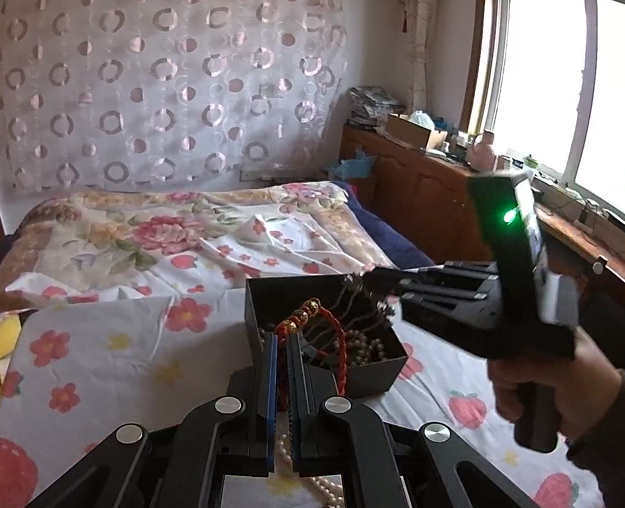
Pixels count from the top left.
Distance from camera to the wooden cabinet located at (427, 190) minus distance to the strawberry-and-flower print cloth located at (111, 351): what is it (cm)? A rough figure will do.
139 centimetres behind.
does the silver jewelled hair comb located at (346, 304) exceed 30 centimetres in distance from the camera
Yes
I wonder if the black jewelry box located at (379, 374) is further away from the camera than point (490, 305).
Yes
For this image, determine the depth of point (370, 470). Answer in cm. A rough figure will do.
It's 5 centimetres away.
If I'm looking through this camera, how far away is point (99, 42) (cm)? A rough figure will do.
The depth is 120 centimetres.
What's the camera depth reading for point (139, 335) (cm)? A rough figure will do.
About 30 centimetres.
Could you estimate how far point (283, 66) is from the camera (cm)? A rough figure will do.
Its depth is about 179 centimetres.
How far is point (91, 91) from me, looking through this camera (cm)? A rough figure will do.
133 centimetres from the camera.
